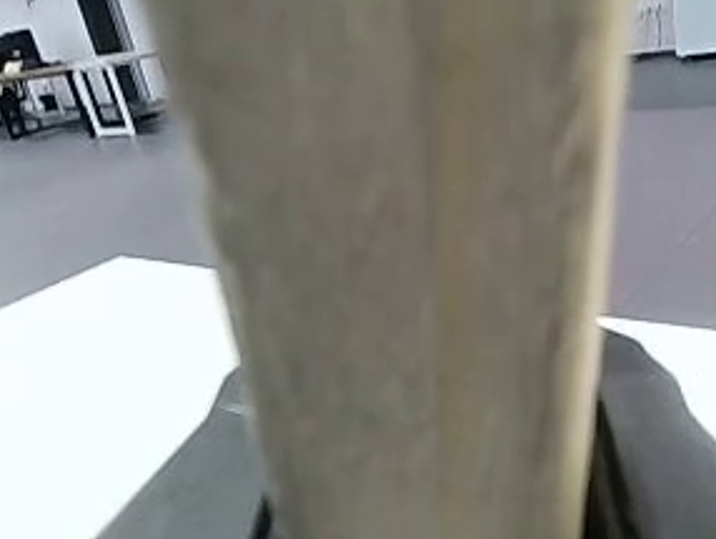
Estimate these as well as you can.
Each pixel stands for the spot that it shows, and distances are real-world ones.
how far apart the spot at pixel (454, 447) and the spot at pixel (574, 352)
1.1 cm
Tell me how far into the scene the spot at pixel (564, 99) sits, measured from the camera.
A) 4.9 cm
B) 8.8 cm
A)
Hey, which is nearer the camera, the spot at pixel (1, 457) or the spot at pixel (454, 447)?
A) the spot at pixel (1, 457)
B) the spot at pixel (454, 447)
B)
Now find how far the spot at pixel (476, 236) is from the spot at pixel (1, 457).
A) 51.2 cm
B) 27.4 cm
A)
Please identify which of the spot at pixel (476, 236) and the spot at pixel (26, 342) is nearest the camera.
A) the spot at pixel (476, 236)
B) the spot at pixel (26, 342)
A)
